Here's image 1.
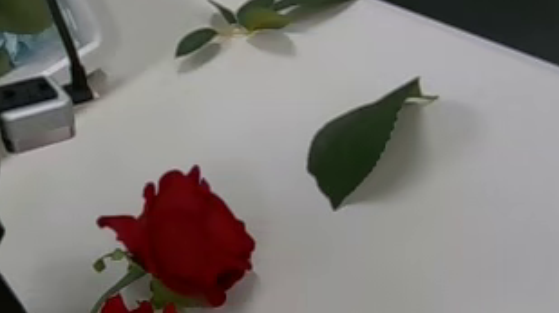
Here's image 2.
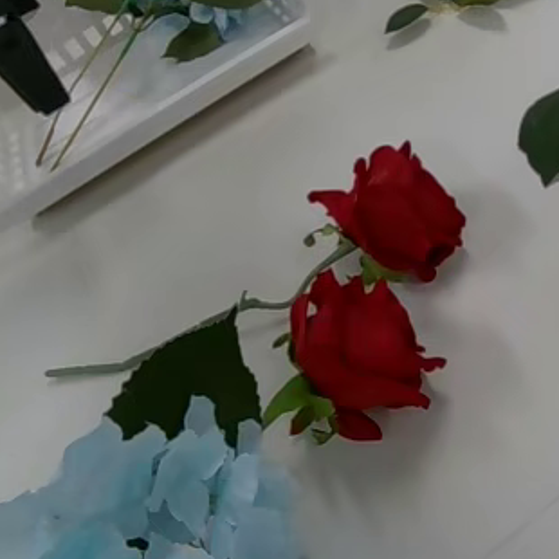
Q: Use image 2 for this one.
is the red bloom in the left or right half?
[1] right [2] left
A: 1
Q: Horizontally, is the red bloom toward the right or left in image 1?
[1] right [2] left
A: 2
